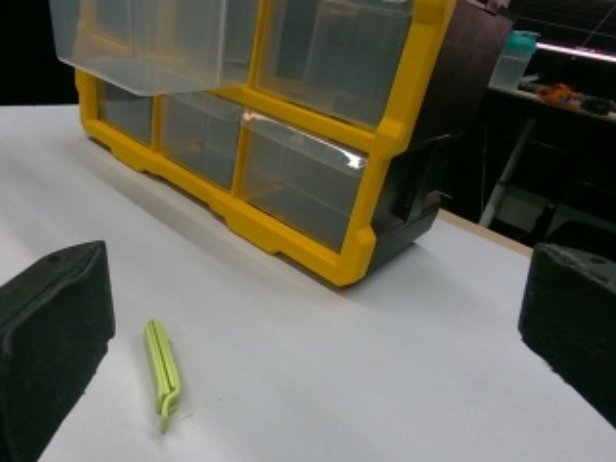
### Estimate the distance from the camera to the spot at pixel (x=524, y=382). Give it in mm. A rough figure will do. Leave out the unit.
282

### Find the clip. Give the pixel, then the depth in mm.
(x=162, y=370), 206 mm

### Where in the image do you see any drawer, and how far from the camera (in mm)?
(x=160, y=45), 256 mm

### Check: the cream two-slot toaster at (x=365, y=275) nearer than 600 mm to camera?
can't see any cream two-slot toaster

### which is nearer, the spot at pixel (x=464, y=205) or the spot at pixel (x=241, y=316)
spot at pixel (x=241, y=316)

